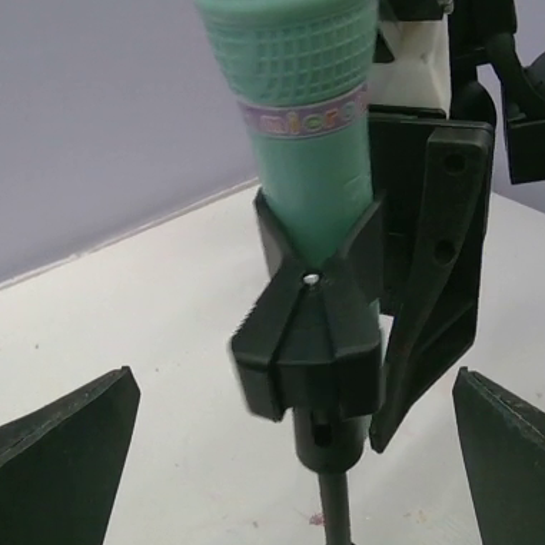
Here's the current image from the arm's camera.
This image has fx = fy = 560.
the mint-green microphone at (291, 29) from gripper fingertips (mm):
87
